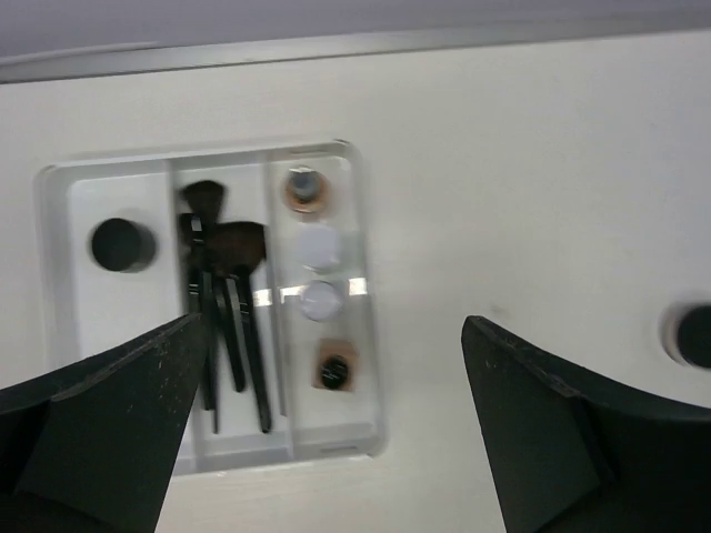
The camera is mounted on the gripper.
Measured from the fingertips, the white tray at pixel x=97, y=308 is 32 centimetres away.
